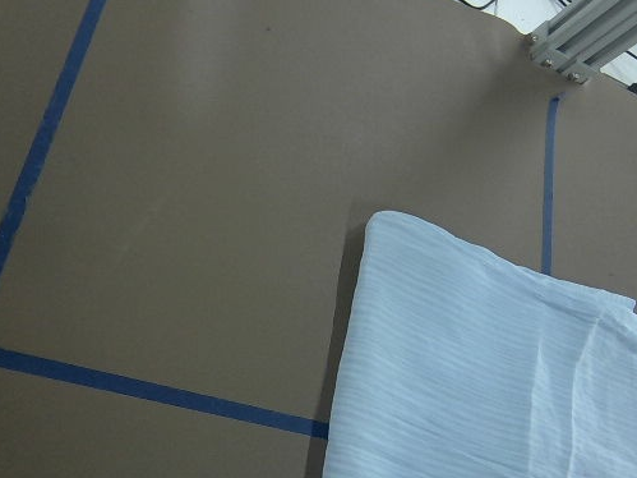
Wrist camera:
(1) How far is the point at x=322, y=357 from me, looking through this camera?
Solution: approx. 39.5 centimetres
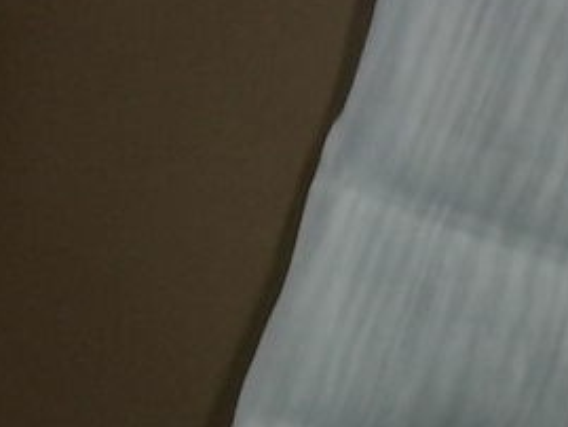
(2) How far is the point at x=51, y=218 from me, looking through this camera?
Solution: approx. 17.4 centimetres
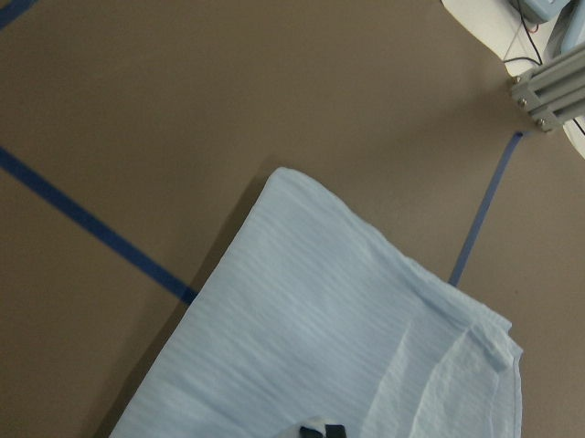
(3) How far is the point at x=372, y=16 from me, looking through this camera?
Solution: approx. 41.6 centimetres
